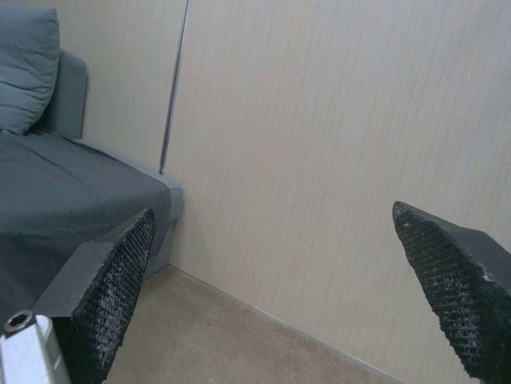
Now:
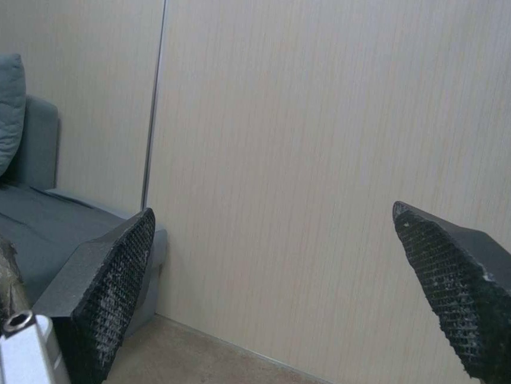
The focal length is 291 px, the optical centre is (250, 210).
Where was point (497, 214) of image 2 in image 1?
[489, 206]
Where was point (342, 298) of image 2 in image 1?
[340, 267]
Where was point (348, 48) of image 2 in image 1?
[363, 35]
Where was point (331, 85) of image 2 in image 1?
[344, 69]
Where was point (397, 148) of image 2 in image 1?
[401, 135]
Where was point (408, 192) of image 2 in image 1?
[407, 179]
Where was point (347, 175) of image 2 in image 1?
[353, 155]
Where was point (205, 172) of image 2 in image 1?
[221, 138]
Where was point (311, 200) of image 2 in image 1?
[318, 175]
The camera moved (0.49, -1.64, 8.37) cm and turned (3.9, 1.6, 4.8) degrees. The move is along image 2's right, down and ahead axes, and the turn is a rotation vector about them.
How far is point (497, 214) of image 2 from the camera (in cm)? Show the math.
In image 1: (489, 206)
Lens distortion: small
Without the rotation = (489, 206) rotated by (-3.9, -1.6, -4.8) degrees = (475, 206)
Parallax in x = 475 - 497 = -22 px
Pixels from centre = 475 - 250 = 225 px
Depth = (focal length * move right - pixels from centre * move ahead) / parallax = (291 * 0.49 - 225 * 8.37) / (-22) = (142.59 - 1883.25) / (-22) = -1740.66 / (-22) = 79.1 cm
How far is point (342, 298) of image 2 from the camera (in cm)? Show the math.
In image 1: (340, 267)
Lens distortion: small, but non-square pixels can throw off triangulation
Estimated depth: about 92.4 cm
